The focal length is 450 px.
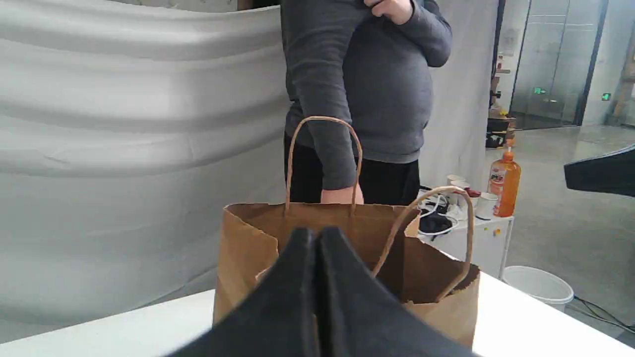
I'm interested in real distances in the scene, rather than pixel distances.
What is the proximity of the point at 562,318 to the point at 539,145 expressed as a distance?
5.04 m

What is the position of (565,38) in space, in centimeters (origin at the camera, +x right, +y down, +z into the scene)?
(288.8, -130.0, 515.1)

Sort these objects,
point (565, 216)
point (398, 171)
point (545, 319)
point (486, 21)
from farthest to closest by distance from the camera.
point (565, 216), point (486, 21), point (398, 171), point (545, 319)

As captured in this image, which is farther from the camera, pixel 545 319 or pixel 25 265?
pixel 25 265

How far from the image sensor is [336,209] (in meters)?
0.49

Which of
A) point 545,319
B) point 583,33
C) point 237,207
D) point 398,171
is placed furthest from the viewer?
point 583,33

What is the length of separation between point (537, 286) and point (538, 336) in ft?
5.56

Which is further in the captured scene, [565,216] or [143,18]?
[565,216]

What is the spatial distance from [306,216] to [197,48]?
78.3 cm

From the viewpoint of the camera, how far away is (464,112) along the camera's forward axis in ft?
6.53

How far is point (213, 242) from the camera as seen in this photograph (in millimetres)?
1311

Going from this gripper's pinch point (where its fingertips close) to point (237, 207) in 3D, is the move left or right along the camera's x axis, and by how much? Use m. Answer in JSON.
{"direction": "left", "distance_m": 0.075}

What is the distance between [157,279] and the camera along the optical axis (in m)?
1.24

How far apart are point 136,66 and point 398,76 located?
622mm

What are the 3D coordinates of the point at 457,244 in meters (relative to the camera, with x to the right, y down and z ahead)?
(0.524, 0.332, 1.621)

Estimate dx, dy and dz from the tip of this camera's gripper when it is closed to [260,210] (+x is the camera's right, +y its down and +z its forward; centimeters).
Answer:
(-5.4, 2.9, 32.9)

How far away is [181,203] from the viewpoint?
121.3 centimetres

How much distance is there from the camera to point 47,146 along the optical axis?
3.264 feet

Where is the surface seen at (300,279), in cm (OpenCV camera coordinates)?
(-0.2, 2.5, 8.7)

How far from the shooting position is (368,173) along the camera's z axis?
115.9 centimetres

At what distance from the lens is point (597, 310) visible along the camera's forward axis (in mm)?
2662

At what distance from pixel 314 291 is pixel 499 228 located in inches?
76.13

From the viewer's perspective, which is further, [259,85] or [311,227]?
[259,85]

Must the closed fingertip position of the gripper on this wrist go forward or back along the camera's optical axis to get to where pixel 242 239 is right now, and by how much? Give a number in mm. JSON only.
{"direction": "forward", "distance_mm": 278}

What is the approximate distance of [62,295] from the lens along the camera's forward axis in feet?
3.63

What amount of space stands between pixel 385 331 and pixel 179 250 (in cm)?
127.0

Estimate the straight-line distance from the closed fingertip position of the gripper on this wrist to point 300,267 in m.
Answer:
0.03
